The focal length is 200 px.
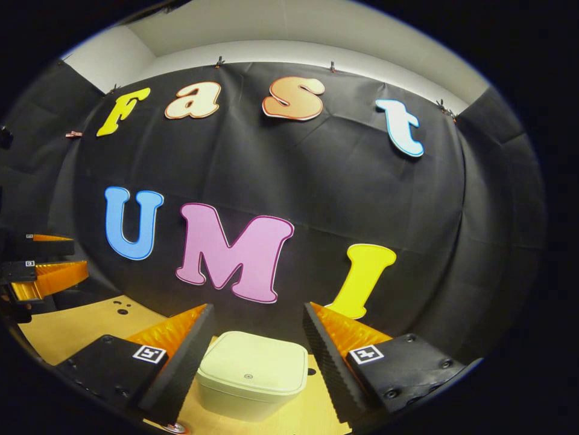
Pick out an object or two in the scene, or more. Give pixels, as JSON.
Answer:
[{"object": "tabletop", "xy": [72, 330]}, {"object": "pale wall", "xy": [294, 51]}]

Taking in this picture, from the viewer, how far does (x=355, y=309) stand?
0.516 m

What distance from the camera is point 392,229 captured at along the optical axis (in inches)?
19.62

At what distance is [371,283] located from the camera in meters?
0.505

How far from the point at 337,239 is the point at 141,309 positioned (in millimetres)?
905

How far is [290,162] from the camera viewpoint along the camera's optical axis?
521 millimetres

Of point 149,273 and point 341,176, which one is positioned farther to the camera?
point 149,273

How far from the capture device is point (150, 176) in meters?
0.537

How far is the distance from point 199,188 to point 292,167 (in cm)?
28.1

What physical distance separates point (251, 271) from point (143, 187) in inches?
19.69

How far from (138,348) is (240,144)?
0.576 meters

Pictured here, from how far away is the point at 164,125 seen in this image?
1.744 feet

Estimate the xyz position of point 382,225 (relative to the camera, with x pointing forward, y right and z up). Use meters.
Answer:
(0.502, 0.260, -0.021)

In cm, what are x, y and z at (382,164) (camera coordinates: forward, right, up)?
(49.9, 27.3, 17.3)

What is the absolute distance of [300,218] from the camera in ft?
1.710

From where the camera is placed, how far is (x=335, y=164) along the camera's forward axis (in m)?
0.510

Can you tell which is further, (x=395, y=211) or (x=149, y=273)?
(x=149, y=273)
